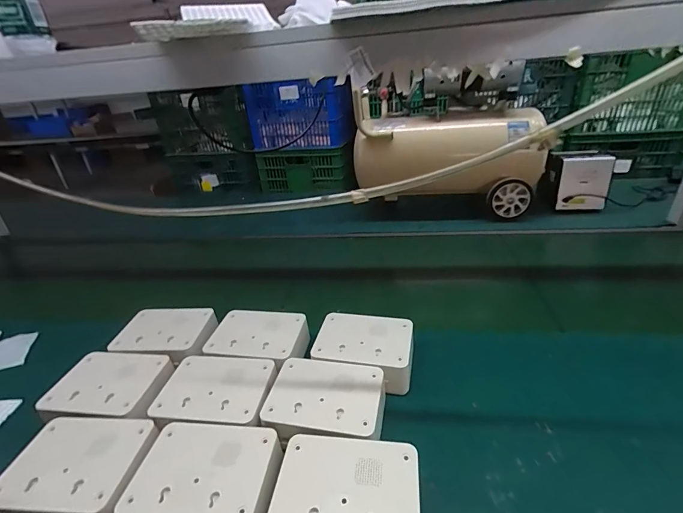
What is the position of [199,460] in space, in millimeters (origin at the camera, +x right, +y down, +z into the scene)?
(-151, 217, 378)

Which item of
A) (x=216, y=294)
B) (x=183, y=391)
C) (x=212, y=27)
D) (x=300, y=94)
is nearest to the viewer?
(x=212, y=27)

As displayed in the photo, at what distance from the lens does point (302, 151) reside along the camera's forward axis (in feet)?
5.340

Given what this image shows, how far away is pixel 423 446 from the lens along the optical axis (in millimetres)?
423

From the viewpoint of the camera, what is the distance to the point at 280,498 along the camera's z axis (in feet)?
1.111

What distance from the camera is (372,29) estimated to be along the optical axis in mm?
411

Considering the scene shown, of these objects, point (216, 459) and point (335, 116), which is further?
point (335, 116)

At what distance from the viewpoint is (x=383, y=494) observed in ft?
1.098

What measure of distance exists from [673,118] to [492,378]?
156.0 centimetres

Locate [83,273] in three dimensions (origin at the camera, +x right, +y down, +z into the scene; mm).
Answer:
(-654, 42, 896)

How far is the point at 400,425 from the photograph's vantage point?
0.447 metres

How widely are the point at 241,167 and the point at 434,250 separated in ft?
3.549

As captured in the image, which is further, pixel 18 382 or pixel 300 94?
pixel 300 94

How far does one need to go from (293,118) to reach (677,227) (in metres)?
1.364

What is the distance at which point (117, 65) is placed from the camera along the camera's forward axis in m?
0.463

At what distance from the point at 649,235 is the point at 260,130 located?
4.692 ft

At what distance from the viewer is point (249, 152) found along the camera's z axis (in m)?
1.612

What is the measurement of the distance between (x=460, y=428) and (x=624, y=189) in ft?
3.356

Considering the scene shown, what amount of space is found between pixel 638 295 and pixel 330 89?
3.900ft

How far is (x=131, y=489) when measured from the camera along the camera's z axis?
354 mm

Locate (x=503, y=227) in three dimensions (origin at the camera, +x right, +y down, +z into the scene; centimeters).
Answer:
(42.2, -7.6, 91.9)

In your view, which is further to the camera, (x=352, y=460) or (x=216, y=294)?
(x=216, y=294)

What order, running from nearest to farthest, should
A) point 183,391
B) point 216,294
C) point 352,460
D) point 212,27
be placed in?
point 352,460 → point 212,27 → point 183,391 → point 216,294
